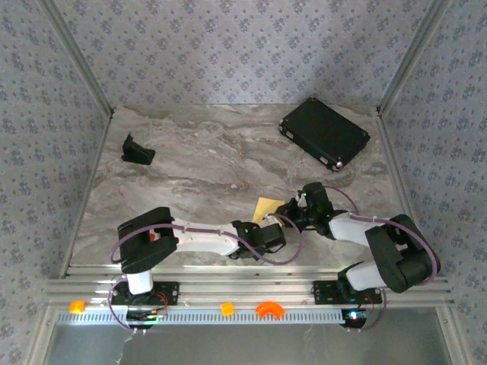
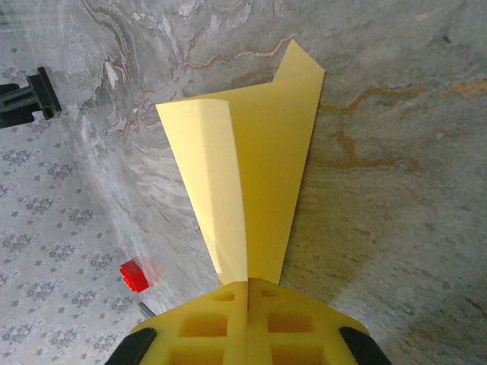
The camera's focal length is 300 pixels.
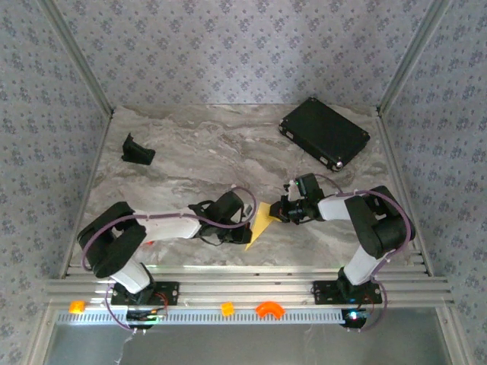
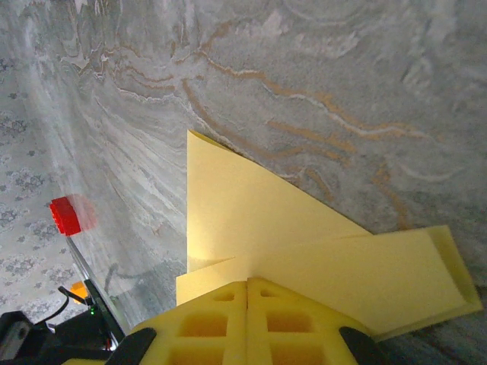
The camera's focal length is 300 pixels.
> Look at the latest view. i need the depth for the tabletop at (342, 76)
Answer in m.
around 0.053 meters
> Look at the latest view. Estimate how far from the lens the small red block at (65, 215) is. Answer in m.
around 0.403 meters
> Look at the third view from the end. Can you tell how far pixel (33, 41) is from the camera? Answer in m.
around 0.450 meters
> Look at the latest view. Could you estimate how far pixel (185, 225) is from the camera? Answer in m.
around 0.125 meters
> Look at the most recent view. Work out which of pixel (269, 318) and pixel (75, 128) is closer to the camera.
pixel (269, 318)
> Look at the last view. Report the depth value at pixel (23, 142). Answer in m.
around 0.597 meters
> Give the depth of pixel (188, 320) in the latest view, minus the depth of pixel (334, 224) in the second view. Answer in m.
-0.023 meters
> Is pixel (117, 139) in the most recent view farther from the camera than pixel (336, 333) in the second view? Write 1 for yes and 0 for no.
1
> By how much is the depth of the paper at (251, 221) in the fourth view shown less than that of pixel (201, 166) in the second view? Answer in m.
0.041 meters
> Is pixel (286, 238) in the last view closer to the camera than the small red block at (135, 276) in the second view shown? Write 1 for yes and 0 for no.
1
